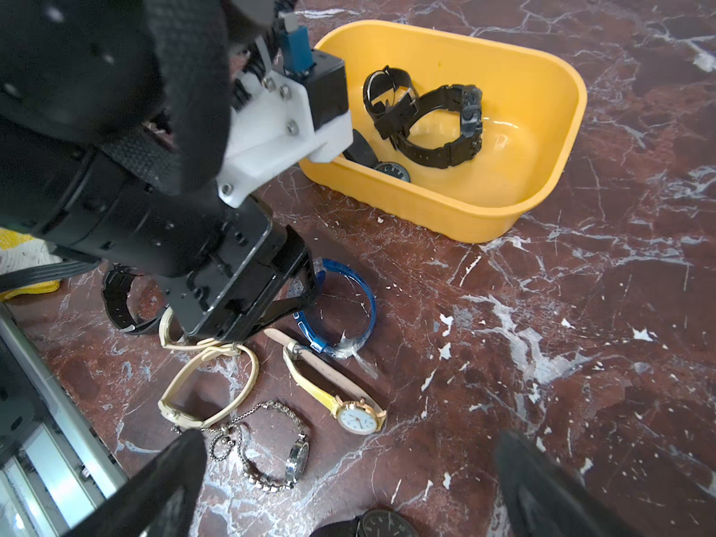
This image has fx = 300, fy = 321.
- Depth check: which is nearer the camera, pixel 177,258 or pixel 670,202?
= pixel 177,258
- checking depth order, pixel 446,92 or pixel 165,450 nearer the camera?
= pixel 165,450
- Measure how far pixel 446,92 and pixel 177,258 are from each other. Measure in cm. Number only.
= 28.6
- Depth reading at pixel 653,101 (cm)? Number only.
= 31.1
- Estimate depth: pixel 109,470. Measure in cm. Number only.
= 23.7
